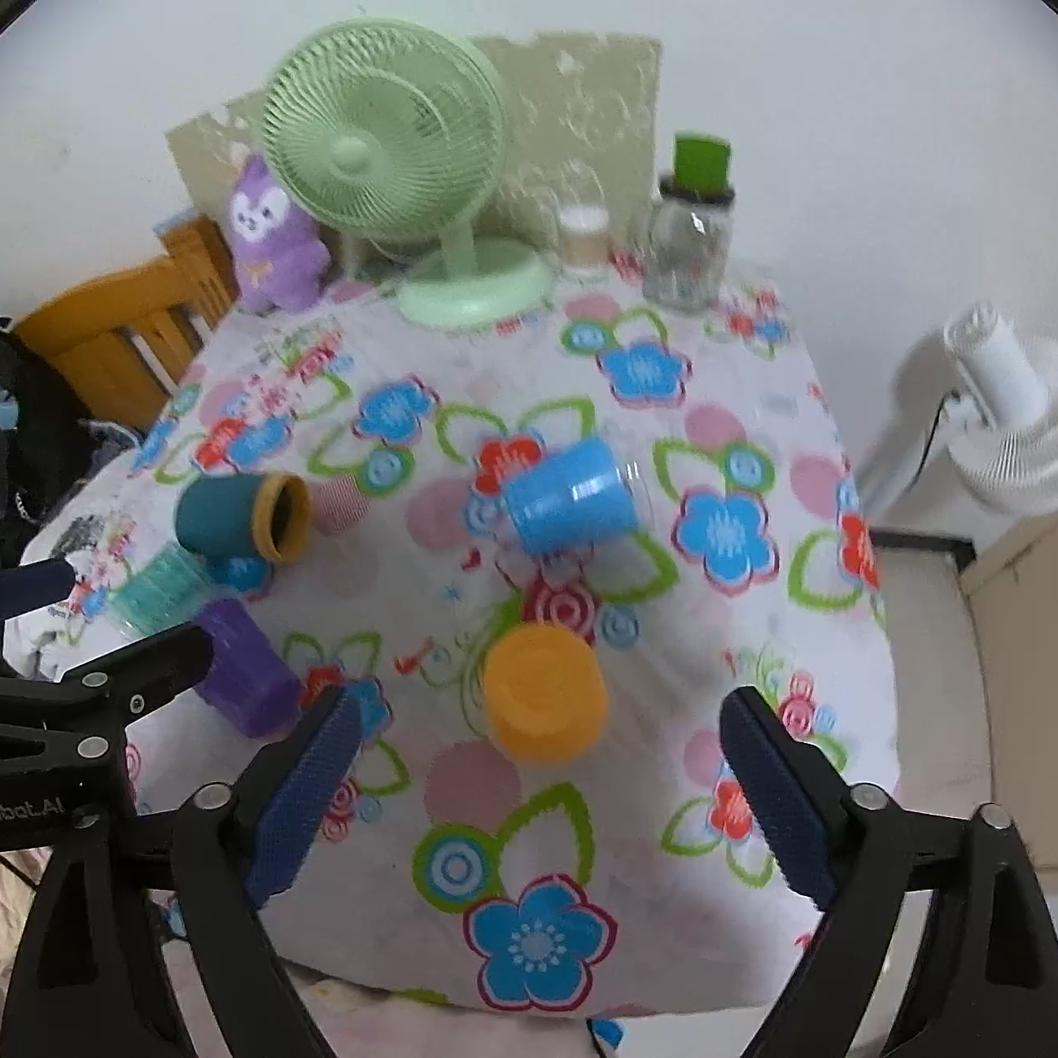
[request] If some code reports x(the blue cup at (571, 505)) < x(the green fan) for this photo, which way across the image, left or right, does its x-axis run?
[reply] left
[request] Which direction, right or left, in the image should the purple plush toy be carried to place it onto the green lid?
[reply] right
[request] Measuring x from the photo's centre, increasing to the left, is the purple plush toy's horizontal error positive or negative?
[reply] positive
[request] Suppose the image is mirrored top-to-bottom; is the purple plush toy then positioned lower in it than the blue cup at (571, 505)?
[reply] yes
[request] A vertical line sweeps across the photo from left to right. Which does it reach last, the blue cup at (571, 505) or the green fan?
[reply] the blue cup
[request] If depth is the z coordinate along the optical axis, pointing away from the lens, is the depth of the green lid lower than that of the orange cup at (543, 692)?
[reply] no
